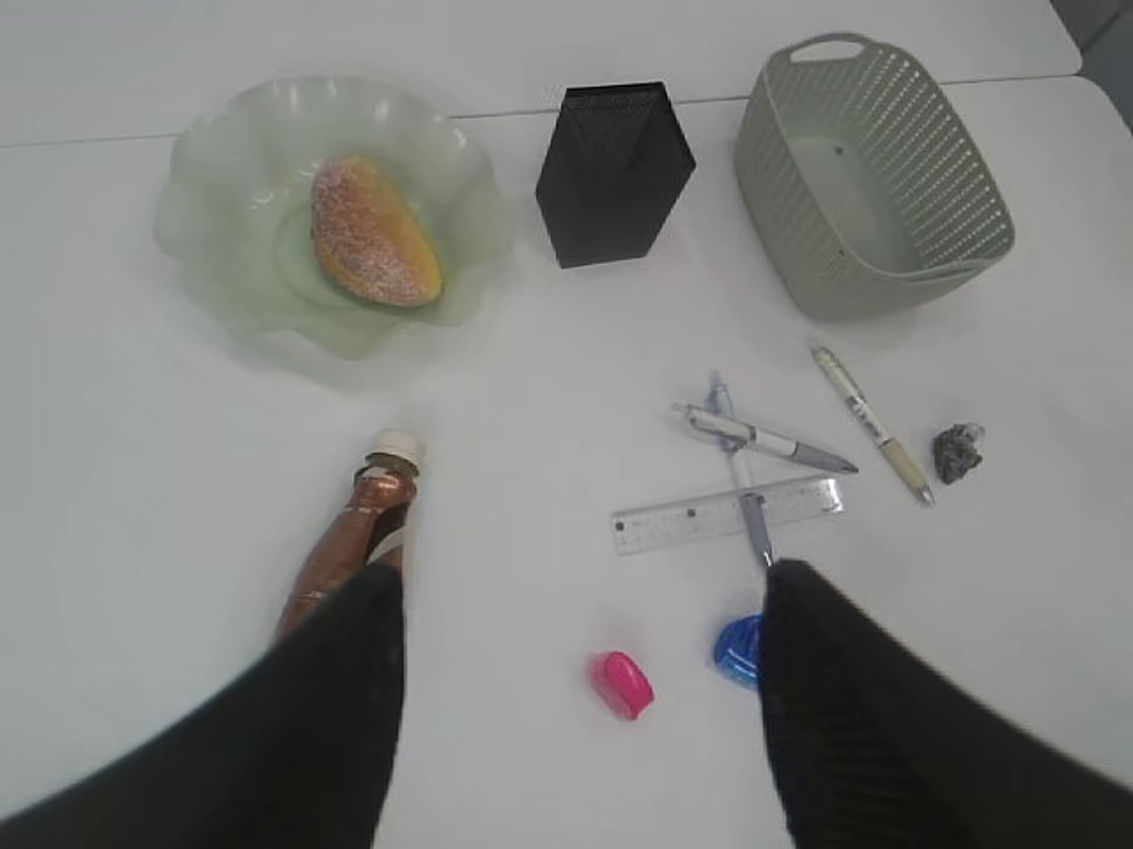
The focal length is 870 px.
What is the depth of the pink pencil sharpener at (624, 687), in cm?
47.9
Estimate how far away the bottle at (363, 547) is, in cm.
48.3
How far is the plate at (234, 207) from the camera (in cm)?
53.8
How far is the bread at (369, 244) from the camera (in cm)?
56.7
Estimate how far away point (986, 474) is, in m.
0.655
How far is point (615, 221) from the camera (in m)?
0.607
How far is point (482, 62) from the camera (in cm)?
71.4
